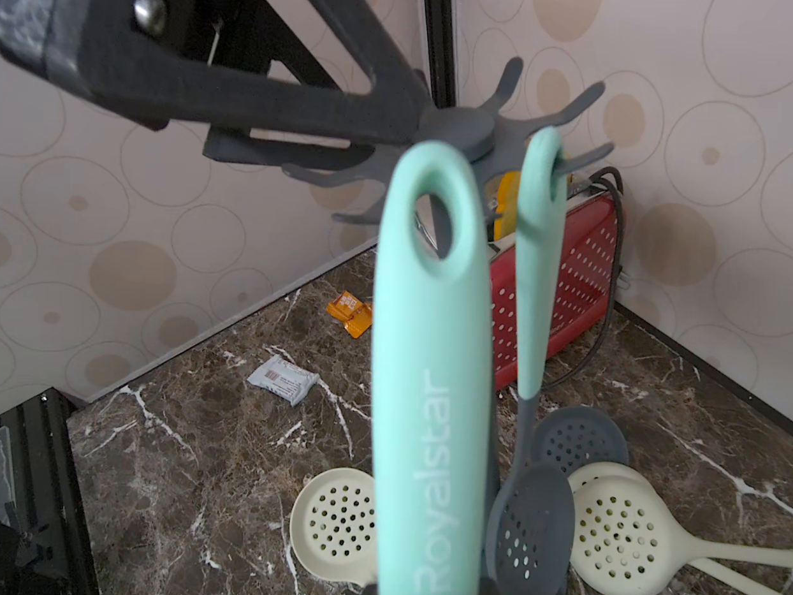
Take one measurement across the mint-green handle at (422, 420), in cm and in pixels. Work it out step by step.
Actual size ≈ 2.0 cm
Edges: (372, 420), (488, 420)
Size in the image = 488 − 372 = 116 px
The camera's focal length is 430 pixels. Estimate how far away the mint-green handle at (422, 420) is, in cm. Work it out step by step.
Depth = focal length × actual size ÷ size in the image = 430 × 2.0 ÷ 116 = 7.4 cm
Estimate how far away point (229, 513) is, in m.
0.492
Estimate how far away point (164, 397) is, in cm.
59.9
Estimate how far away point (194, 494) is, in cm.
50.9
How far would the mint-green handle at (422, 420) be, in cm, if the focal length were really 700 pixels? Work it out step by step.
Depth = focal length × actual size ÷ size in the image = 700 × 2.0 ÷ 116 = 12.1 cm
